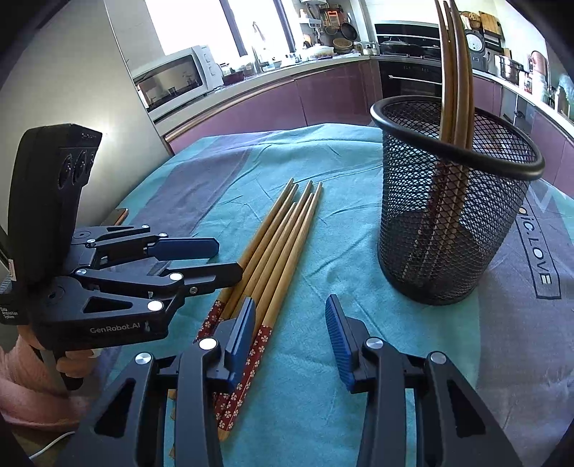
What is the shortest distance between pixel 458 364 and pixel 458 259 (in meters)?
0.059

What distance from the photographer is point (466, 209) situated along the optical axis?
0.210 ft

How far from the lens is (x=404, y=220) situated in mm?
96

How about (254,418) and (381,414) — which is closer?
(381,414)

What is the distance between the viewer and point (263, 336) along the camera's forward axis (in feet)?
0.391

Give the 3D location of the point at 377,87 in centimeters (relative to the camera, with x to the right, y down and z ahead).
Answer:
(88.8, -160.1, 162.6)

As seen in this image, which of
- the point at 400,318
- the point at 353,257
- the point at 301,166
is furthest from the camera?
the point at 301,166

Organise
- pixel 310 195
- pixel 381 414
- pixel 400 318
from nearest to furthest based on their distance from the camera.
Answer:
pixel 381 414 → pixel 400 318 → pixel 310 195

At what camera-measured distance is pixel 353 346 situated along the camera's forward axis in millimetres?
77

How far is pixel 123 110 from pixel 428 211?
22.90 inches

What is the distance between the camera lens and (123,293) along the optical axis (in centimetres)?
8.8

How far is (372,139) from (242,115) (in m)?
0.654

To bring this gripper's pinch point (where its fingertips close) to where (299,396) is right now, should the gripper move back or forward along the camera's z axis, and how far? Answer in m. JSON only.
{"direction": "back", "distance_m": 0.032}

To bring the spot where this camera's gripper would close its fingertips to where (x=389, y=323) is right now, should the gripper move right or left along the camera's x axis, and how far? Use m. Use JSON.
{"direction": "right", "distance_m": 0.056}

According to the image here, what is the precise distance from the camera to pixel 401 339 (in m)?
0.102

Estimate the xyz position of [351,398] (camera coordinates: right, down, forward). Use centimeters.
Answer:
(3.2, 7.6, 9.0)

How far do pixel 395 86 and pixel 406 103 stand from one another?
90.58 inches

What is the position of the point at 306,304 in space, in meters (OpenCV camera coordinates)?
(0.011, 0.034, 0.133)

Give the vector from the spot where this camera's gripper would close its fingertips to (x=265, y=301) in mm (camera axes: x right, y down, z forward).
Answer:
(-15, -4, 5)

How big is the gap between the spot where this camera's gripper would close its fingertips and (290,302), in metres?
0.007

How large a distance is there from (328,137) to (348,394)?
274 mm

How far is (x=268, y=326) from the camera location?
12.3 centimetres

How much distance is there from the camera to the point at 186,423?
0.041 metres

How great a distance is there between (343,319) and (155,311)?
0.082 m

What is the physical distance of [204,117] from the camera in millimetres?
584

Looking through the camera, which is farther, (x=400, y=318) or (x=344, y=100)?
(x=344, y=100)

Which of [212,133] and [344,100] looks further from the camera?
[344,100]
